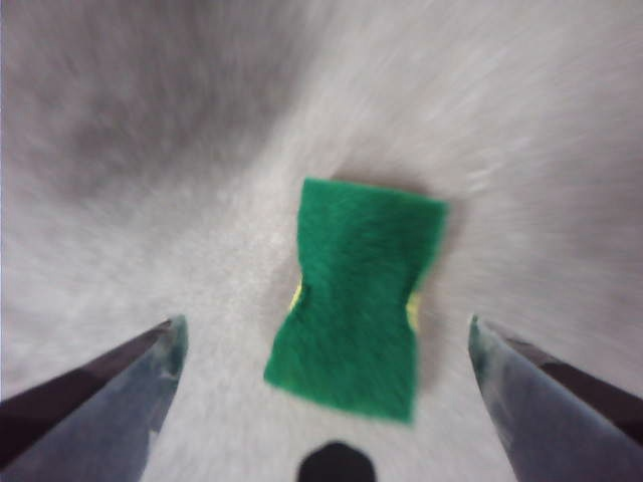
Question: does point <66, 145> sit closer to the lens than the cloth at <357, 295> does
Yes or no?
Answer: no

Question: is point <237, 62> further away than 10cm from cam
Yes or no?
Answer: yes

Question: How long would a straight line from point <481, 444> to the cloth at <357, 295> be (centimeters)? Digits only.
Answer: 10.0

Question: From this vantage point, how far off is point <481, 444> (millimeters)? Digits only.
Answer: 225

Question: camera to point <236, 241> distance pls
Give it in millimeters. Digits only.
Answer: 249

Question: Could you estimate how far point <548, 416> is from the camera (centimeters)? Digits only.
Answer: 9.6

